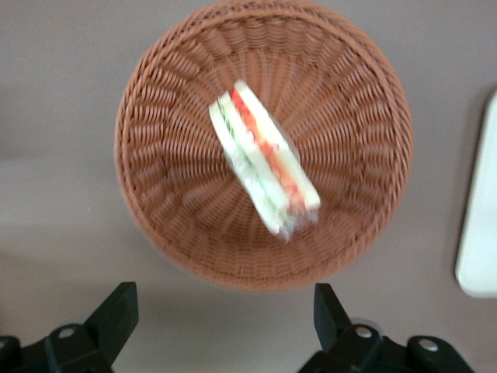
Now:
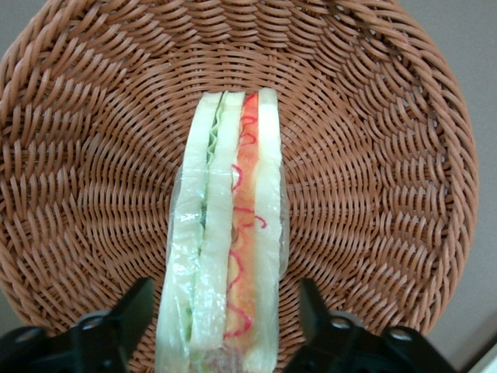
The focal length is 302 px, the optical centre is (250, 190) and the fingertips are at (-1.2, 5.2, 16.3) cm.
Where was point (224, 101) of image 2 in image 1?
[220, 103]
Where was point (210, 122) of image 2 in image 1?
[222, 119]
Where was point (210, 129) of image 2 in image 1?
[225, 122]
